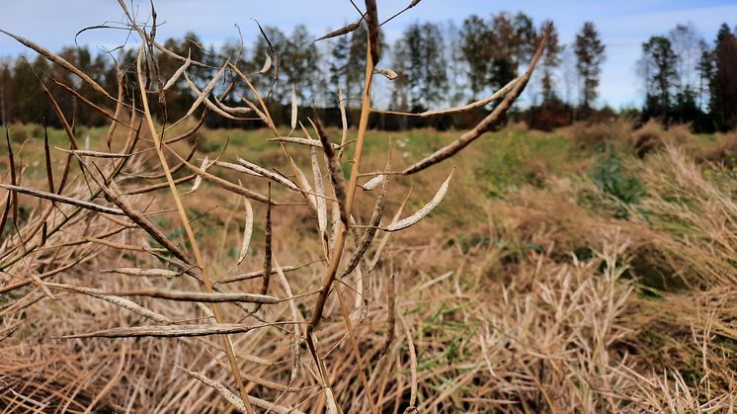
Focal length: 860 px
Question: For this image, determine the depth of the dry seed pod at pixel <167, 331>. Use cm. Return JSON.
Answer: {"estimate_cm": 32}

